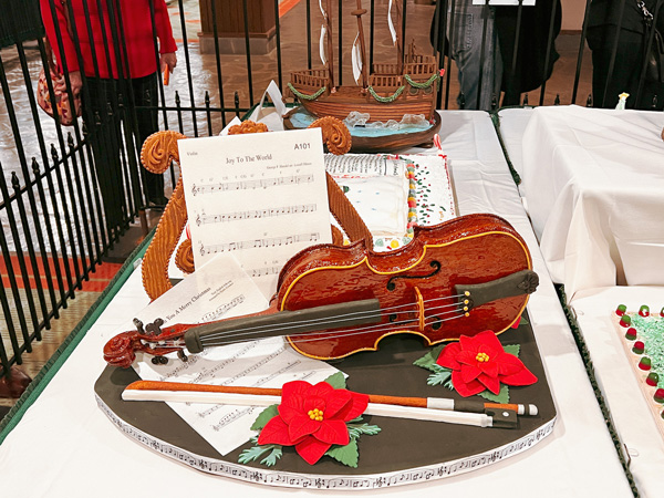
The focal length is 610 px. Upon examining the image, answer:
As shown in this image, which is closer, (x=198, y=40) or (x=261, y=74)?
(x=261, y=74)

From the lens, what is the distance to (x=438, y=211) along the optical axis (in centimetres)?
156

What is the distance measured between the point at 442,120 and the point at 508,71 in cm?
59

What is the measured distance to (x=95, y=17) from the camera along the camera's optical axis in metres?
2.18

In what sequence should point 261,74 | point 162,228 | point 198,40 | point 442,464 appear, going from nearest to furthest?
point 442,464 < point 162,228 < point 261,74 < point 198,40

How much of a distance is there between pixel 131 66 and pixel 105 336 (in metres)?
1.50

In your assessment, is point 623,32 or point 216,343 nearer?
point 216,343

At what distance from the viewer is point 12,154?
3.37m

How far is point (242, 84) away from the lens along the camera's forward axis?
14.6ft

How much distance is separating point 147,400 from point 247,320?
187 millimetres

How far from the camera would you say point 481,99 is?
104 inches

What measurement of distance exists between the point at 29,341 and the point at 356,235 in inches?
46.1

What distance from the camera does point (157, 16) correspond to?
2.33 m

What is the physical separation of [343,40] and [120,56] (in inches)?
152

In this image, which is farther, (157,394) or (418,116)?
(418,116)

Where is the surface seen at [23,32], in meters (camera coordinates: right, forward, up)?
(-0.88, 1.72, 0.62)

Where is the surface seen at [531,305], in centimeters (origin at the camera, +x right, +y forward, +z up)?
(41, 123, -12)

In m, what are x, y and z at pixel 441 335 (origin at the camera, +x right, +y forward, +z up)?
(0.18, 0.99, -0.14)

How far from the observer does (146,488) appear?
811 millimetres

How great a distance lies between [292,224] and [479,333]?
14.2 inches

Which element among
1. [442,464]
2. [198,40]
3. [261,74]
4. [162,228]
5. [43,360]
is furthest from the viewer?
[198,40]

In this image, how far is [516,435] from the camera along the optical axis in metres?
0.84

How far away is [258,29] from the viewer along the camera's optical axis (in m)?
5.27
